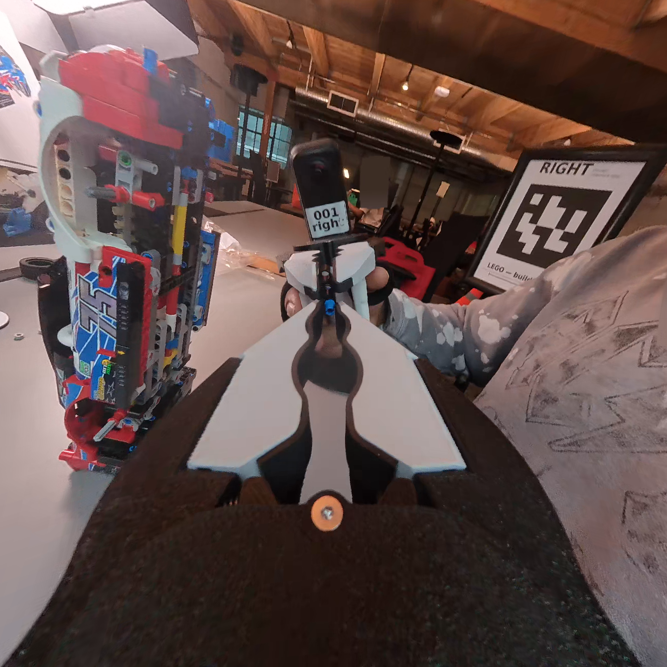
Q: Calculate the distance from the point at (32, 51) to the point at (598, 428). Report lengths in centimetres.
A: ~88.6 cm
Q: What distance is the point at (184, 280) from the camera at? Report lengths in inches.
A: ~8.5 in
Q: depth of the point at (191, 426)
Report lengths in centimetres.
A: ~7.2 cm
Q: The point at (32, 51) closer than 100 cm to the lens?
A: Yep
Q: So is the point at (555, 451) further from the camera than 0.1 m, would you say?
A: Yep
